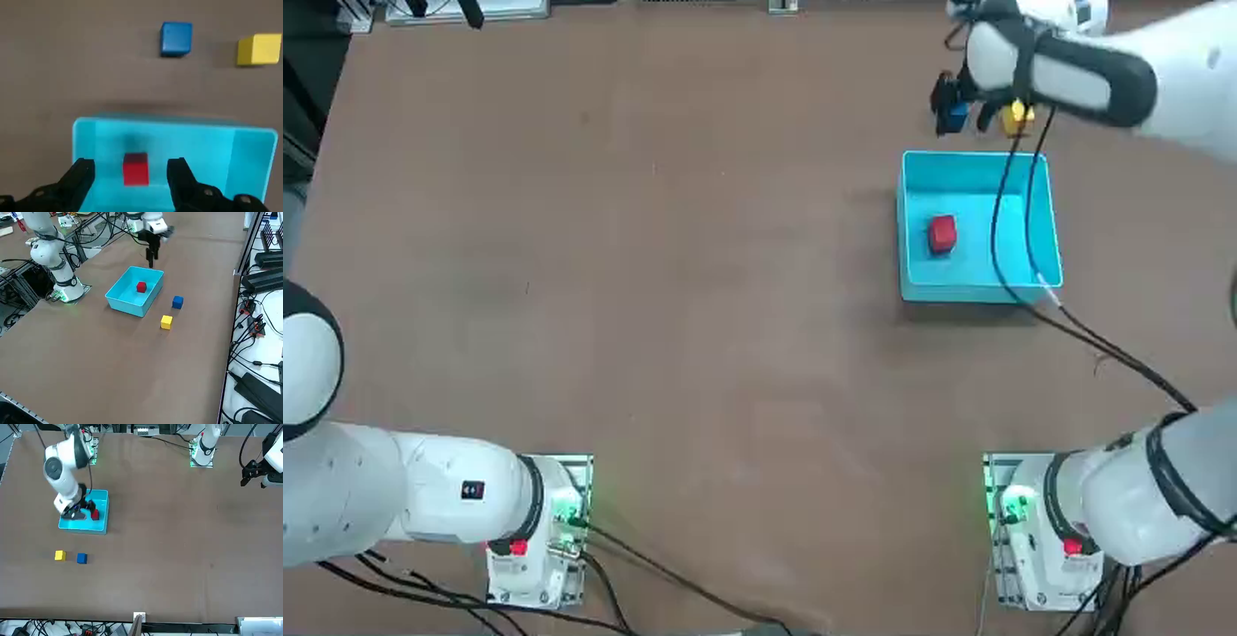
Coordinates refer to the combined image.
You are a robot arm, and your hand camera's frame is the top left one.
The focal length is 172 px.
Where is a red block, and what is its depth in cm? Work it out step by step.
Pixel: (135, 168)
Opposite edges: (135, 153), (136, 186)
Apparent size = √((136 − 135)² + (186 − 153)²) = 33 px
Actual size ≈ 6.4 cm
Depth = focal length × actual size / apparent size = 172 × 6.4 / 33 = 33.4 cm
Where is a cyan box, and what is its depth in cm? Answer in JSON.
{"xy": [247, 141], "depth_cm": 32.9}
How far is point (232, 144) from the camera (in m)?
0.371
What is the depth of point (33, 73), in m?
0.338
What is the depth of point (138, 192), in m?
0.385
